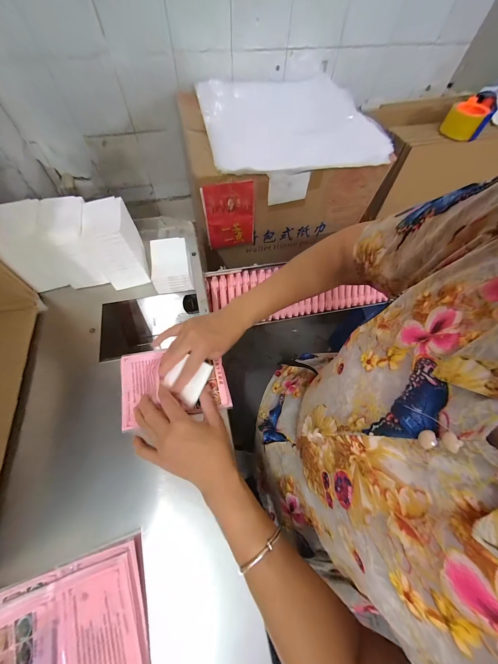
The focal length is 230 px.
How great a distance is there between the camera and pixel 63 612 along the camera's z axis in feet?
0.79

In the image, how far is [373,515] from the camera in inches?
6.50

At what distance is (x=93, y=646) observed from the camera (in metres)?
0.23

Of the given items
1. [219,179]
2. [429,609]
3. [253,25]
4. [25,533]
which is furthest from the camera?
[253,25]

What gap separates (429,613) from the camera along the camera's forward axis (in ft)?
0.42

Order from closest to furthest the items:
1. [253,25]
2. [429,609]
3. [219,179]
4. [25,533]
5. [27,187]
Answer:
[429,609] < [25,533] < [219,179] < [253,25] < [27,187]

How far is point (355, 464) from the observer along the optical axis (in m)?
0.19

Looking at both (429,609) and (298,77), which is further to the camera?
(298,77)

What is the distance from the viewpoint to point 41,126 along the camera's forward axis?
2.125 ft

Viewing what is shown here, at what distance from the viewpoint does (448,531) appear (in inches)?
5.09

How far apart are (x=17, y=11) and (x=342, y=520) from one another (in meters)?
1.03

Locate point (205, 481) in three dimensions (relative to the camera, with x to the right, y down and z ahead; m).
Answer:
(-0.052, 0.180, 0.270)

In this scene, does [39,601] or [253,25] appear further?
[253,25]

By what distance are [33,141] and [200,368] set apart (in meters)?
0.87

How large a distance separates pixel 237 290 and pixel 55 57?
26.86 inches

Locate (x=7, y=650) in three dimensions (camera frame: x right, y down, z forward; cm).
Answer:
(-25.0, 33.1, 22.4)

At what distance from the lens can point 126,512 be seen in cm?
61.4

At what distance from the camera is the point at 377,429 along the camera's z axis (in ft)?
0.59

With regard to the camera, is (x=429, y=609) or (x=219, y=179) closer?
(x=429, y=609)

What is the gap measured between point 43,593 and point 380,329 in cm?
46.5

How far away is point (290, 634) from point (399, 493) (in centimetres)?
18.4

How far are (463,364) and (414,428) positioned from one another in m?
0.05

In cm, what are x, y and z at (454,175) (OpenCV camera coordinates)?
(65.1, -49.5, 76.9)
